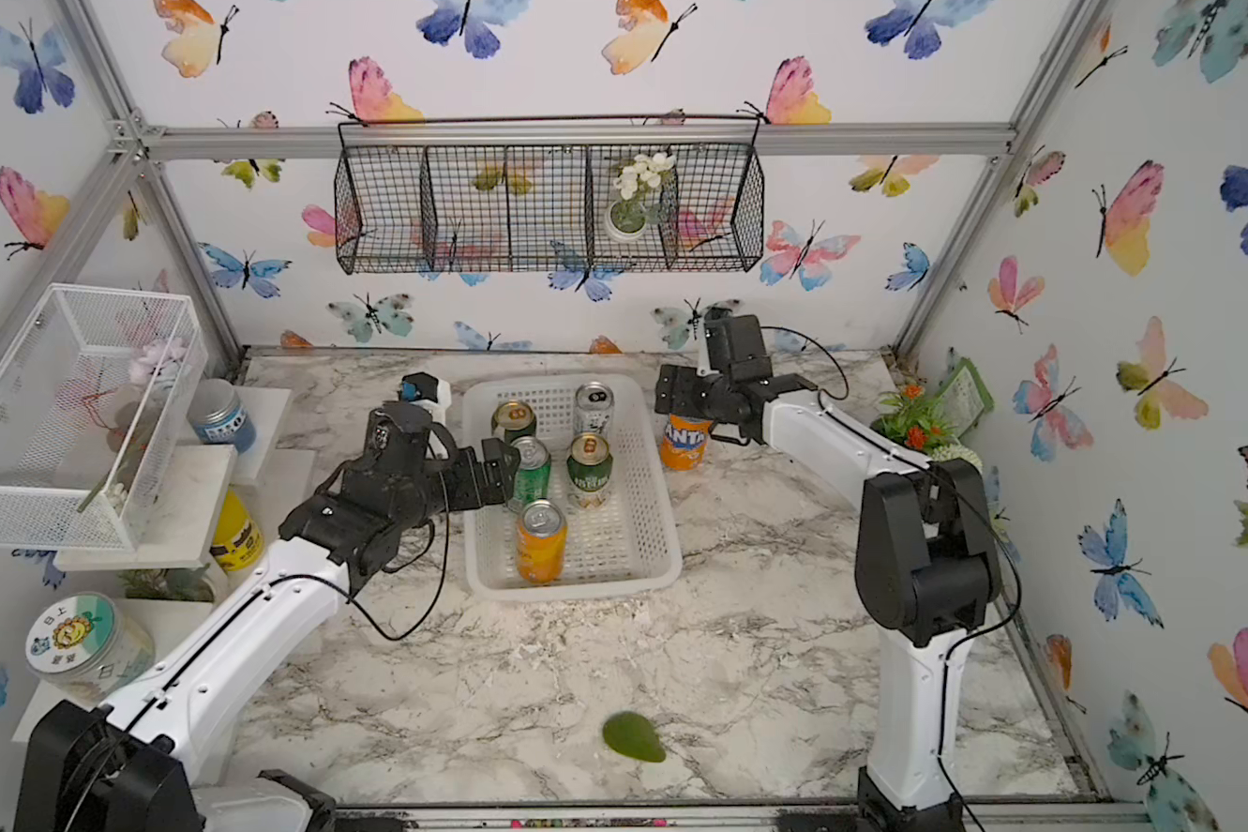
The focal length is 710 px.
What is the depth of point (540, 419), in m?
1.00
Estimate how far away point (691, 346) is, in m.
1.24
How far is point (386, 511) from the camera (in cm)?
61.4
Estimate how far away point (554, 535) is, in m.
0.88
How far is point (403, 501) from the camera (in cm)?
65.1
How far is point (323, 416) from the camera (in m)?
1.15
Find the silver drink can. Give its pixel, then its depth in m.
(593, 400), 0.975 m
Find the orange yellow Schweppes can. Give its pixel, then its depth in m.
(542, 526), 0.886 m
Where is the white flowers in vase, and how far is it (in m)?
(626, 218), 0.976 m
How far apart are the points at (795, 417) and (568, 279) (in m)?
0.55
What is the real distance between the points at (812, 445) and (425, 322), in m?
0.74
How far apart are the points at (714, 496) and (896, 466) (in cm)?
46.1
